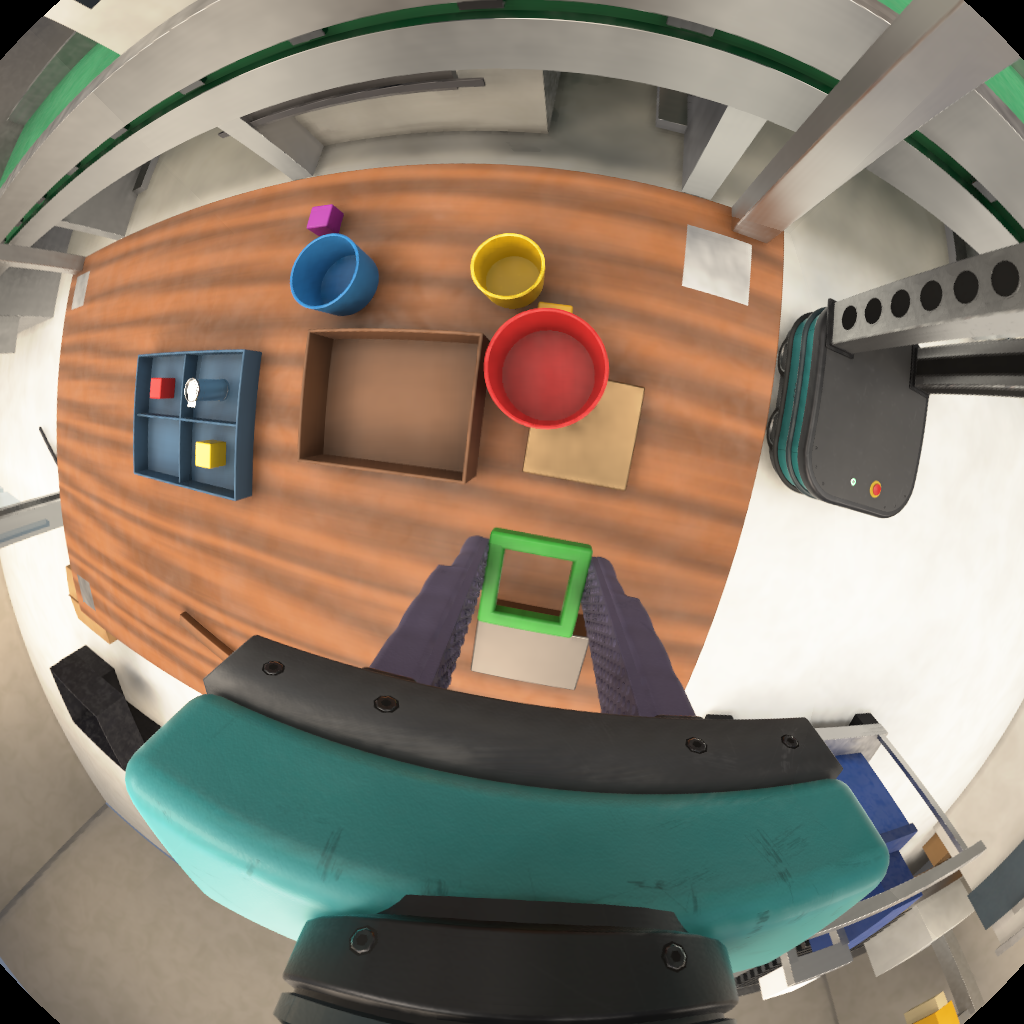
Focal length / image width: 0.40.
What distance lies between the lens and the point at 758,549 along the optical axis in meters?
1.180

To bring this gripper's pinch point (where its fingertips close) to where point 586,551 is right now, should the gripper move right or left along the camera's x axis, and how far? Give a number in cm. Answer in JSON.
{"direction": "right", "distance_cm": 2.3}

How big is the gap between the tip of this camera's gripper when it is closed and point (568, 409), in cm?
16.5

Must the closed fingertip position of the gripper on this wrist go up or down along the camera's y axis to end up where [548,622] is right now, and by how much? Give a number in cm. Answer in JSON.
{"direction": "down", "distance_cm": 2.7}

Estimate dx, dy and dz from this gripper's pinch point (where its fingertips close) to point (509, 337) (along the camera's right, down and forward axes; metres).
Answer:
(-0.014, -0.160, 0.085)

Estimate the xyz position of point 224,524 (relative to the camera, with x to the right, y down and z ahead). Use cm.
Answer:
(-34.8, 1.5, 41.4)

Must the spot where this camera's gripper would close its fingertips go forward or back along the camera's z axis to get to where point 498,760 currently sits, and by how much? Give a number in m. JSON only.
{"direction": "back", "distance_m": 0.148}

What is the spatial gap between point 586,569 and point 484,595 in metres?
0.052

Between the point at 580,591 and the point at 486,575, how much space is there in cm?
4.7

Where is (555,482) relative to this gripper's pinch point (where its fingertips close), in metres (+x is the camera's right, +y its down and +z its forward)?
(0.026, -0.055, 0.153)

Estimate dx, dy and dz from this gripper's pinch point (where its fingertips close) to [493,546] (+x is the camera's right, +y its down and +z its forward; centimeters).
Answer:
(-2.1, -1.2, -1.0)

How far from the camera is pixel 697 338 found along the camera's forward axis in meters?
0.314

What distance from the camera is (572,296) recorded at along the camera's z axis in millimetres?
319

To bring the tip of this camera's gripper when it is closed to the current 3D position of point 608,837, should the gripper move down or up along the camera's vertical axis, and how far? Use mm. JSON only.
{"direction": "down", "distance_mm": 17}

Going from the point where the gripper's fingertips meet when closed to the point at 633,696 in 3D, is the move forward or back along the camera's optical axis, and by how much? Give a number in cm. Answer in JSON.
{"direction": "back", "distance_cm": 11.0}

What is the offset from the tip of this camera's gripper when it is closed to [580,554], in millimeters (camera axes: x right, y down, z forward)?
(20, -9, -13)

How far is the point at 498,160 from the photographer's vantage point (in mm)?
987

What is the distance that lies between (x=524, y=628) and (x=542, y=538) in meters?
0.048

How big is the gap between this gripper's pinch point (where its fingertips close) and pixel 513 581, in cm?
18.2

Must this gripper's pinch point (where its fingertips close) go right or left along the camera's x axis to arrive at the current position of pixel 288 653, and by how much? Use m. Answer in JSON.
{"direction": "left", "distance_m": 0.058}
